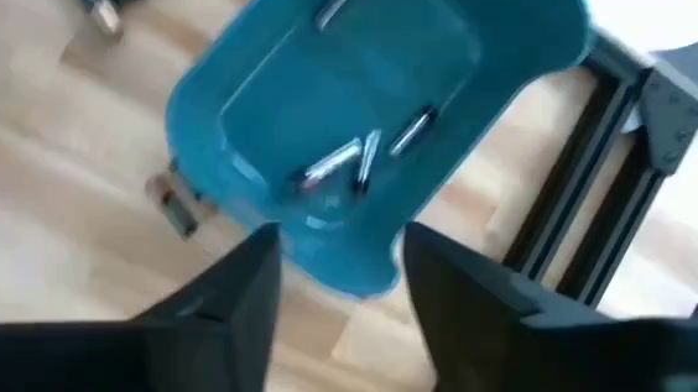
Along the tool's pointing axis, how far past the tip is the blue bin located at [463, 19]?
0.205 m
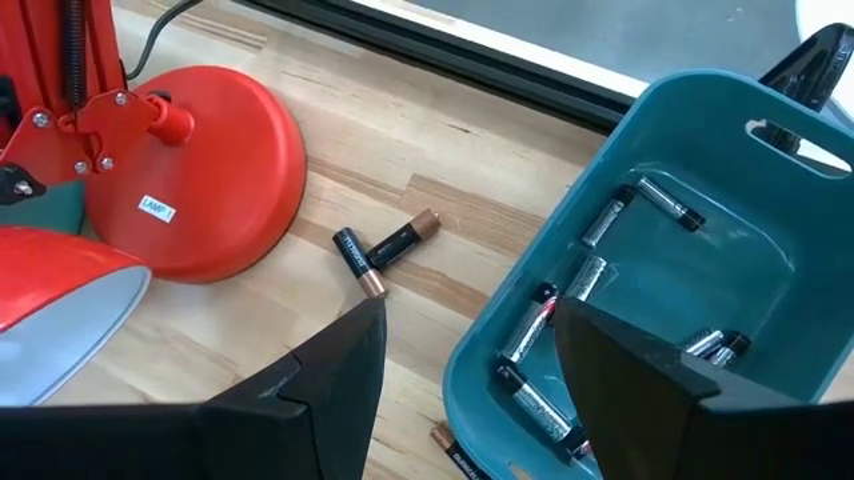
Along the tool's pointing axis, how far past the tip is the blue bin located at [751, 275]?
0.134 m
